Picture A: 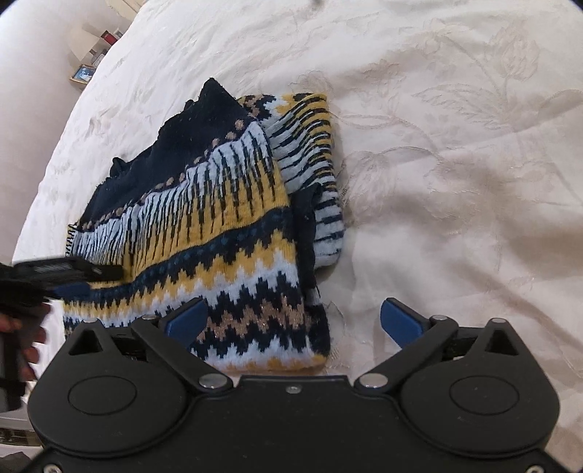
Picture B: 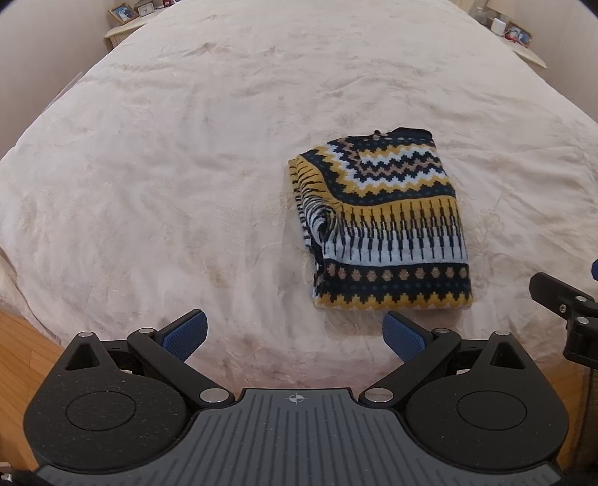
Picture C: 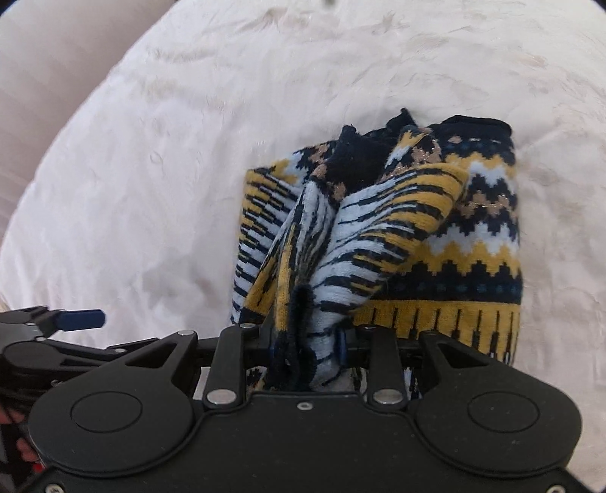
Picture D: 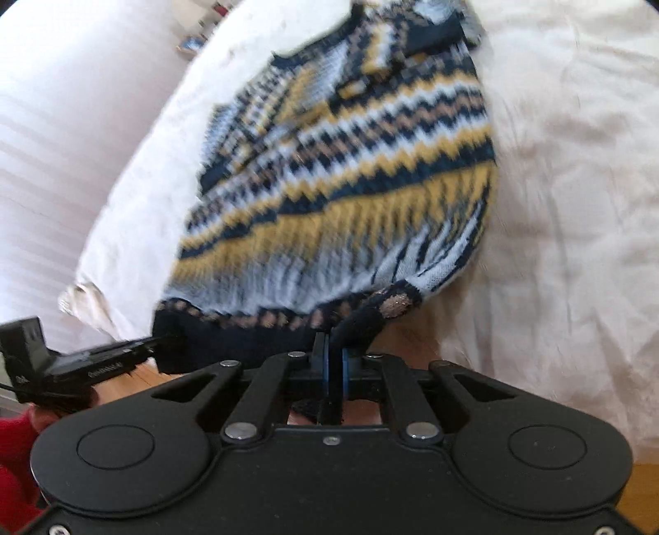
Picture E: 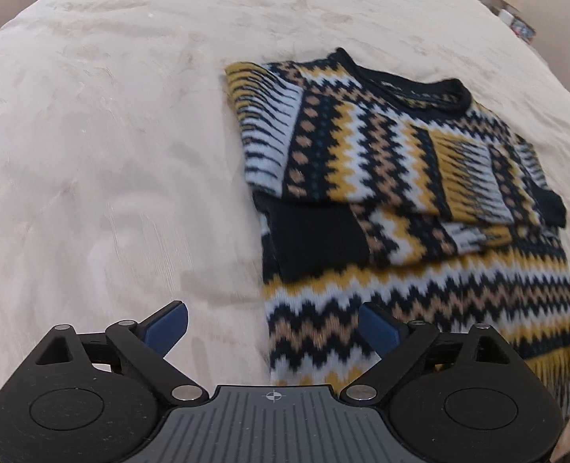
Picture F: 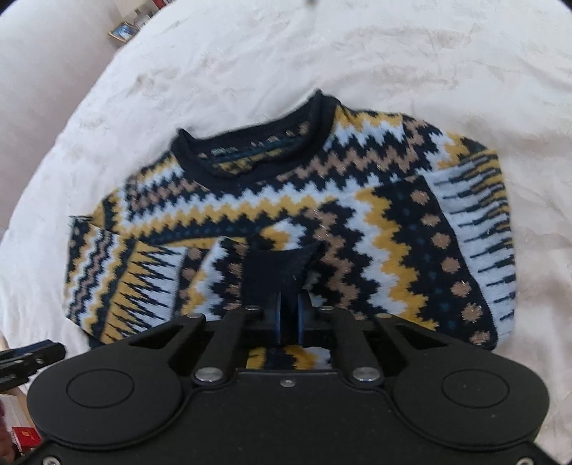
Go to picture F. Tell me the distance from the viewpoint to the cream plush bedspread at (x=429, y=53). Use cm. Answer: 21.7
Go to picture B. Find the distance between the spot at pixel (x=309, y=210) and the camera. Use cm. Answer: 30.4
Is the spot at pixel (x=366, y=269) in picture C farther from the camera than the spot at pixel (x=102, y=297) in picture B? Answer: no
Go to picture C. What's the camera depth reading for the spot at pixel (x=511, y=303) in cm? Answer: 13.3
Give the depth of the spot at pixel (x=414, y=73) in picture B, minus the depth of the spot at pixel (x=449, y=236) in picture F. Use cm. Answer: 38.4
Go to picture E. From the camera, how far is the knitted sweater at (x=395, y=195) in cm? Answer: 22.0
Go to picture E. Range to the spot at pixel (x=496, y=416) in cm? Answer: 4.4
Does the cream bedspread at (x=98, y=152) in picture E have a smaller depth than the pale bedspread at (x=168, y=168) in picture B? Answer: yes
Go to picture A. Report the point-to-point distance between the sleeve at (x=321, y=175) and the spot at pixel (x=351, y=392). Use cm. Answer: 14.6
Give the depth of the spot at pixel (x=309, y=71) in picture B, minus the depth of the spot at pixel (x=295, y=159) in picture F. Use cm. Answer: 29.4
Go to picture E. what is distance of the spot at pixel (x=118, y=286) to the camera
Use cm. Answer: 16.9
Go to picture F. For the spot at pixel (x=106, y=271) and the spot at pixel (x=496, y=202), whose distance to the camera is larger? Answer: spot at pixel (x=106, y=271)
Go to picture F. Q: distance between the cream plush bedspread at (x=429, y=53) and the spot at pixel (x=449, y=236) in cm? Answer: 22.0
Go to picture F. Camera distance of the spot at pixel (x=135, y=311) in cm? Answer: 21.3
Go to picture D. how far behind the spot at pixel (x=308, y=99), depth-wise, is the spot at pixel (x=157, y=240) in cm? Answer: 16.4
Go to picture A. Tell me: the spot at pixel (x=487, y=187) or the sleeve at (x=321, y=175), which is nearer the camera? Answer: spot at pixel (x=487, y=187)
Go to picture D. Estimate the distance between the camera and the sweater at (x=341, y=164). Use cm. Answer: 24.7
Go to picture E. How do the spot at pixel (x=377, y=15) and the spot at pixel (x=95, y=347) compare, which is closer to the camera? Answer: spot at pixel (x=95, y=347)
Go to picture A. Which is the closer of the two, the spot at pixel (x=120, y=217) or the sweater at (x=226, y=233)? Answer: sweater at (x=226, y=233)
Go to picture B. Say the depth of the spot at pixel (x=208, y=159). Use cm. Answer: 39.6
